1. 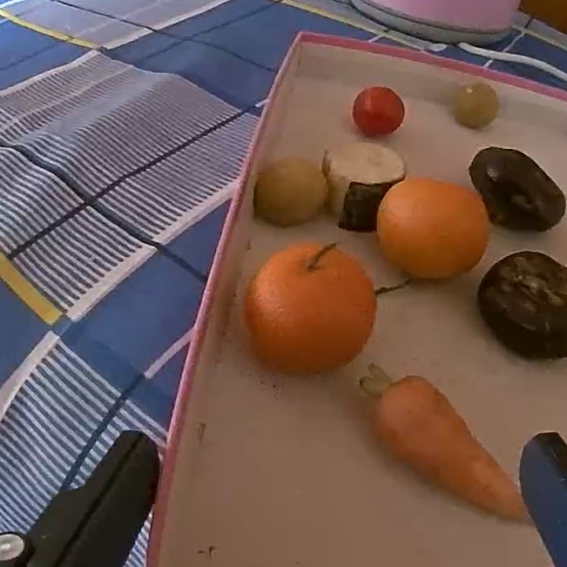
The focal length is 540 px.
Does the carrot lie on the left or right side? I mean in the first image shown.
right
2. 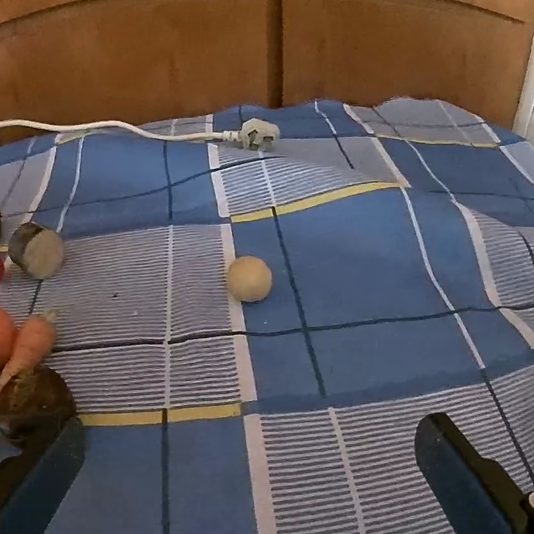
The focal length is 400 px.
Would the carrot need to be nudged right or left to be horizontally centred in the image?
right
